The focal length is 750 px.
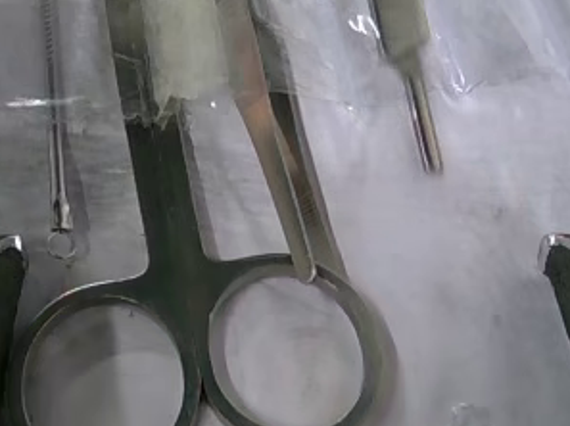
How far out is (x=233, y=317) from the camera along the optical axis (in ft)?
0.319

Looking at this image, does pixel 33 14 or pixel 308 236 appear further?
pixel 33 14

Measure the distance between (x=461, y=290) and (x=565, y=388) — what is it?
17 mm

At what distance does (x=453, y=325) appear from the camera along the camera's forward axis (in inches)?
3.85

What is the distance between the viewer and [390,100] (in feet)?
0.386

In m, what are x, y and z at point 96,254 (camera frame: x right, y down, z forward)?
(-0.026, 0.006, 0.101)

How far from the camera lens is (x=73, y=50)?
12.2 centimetres

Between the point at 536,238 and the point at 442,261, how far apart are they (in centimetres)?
1.4

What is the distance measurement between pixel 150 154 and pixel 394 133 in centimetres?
3.7

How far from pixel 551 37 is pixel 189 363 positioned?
3.16 inches

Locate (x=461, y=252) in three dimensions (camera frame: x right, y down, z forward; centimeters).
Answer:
(2.4, 0.5, 10.4)

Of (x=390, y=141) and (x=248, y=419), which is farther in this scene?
(x=390, y=141)

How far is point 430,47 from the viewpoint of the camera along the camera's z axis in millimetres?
124

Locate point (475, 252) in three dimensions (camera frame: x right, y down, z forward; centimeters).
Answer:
(2.6, 0.5, 10.4)

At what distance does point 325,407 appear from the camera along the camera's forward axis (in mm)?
91

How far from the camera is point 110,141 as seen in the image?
111 mm

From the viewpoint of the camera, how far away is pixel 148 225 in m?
0.104

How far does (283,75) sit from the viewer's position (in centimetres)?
11.8

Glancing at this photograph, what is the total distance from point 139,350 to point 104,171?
0.094 feet

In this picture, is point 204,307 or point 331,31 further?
point 331,31

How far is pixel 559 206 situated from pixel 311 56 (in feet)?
0.143
